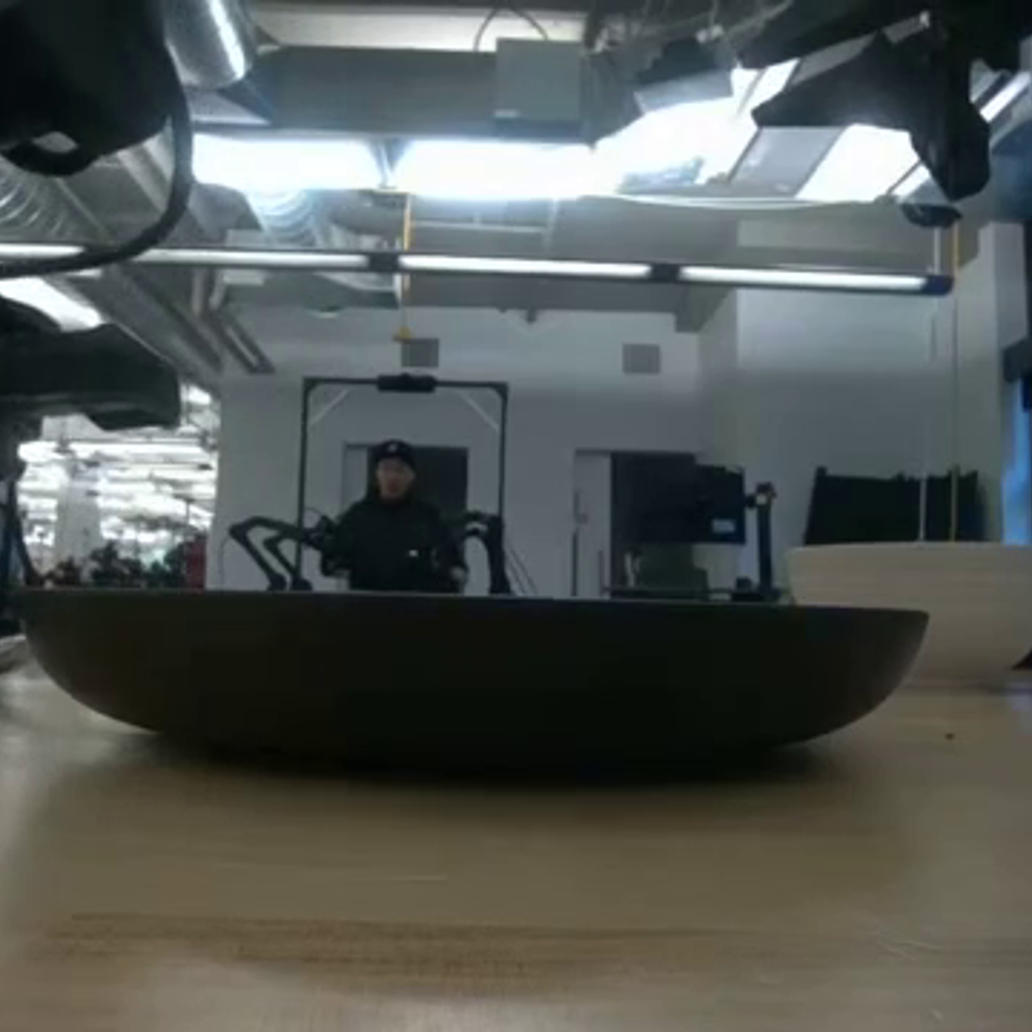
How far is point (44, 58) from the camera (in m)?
0.24
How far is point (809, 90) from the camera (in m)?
0.43
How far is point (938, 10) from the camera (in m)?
0.40
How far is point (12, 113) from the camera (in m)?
0.26
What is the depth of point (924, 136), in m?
0.42
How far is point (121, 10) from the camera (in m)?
0.26
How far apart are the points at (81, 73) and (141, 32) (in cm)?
3.5
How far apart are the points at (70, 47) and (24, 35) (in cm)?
1.1
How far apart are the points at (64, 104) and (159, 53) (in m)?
0.04
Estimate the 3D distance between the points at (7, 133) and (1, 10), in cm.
4.0
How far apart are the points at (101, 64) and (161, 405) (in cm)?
9.4
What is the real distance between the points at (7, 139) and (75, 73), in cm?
4.3
